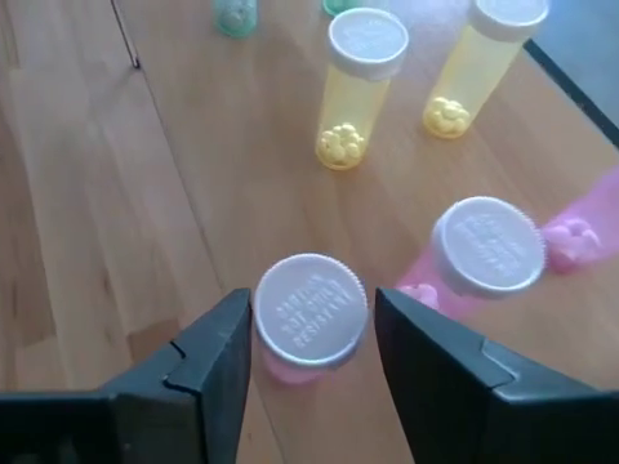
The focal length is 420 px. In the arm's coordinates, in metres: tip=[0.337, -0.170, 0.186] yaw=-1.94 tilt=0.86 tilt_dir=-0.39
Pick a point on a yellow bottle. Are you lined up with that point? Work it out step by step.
Yellow bottle: at (502, 19)
Spot straight below the gripper: (320, 302)
Error right in the picture ~ 0.064 m
Error up in the picture ~ 0.097 m
Picture right, in the arm's axes = (cos(yaw), sin(yaw)) = (cos(-1.94), sin(-1.94)) = (-0.361, -0.933)
Picture up, in the arm's axes = (-sin(yaw), cos(yaw)) = (0.933, -0.361)
Move = error right * picture right + error up * picture up = 0.064 * (-0.361, -0.933) + 0.097 * (0.933, -0.361) = (0.067, -0.095) m
Target = tip + move = (0.337, -0.170) + (0.067, -0.095) = (0.404, -0.265) m
Length of the move = sqrt(0.067**2 + (-0.095)**2) = 0.116 m
Lined up (within 0.02 m)? 0.116 >= 0.02, so no
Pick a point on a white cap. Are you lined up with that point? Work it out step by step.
White cap: at (368, 32)
Spot straight below the gripper: (320, 302)
Error right in the picture ~ 0.017 m
Error up in the picture ~ 0.084 m
Picture right, in the arm's axes = (cos(yaw), sin(yaw)) = (cos(-1.94), sin(-1.94)) = (-0.361, -0.933)
Picture up, in the arm's axes = (-sin(yaw), cos(yaw)) = (0.933, -0.361)
Move = error right * picture right + error up * picture up = 0.017 * (-0.361, -0.933) + 0.084 * (0.933, -0.361) = (0.072, -0.046) m
Target = tip + move = (0.337, -0.170) + (0.072, -0.046) = (0.409, -0.216) m
Length of the move = sqrt(0.072**2 + (-0.046)**2) = 0.085 m
Lined up (within 0.02 m)? 0.085 >= 0.02, so no
